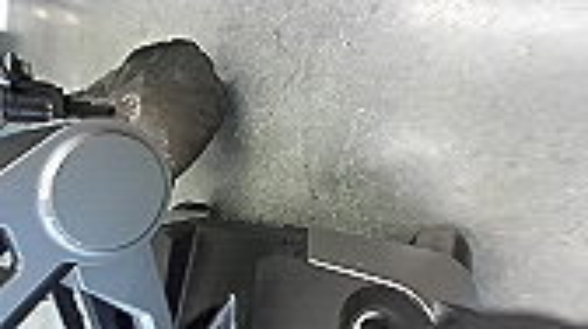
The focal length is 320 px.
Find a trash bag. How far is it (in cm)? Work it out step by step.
Location: (162, 89)
Edge pixels: (123, 63), (215, 132)
Size in pixels = √((215 − 123)² + (132 − 63)²) = 115 px
Real size ≈ 22.9 cm
Depth = focal length × real size ÷ size in pixels = 320 × 22.9 ÷ 115 = 63.7 cm
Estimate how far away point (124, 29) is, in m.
1.13
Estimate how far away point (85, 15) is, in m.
1.31
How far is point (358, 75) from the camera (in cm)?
62.6
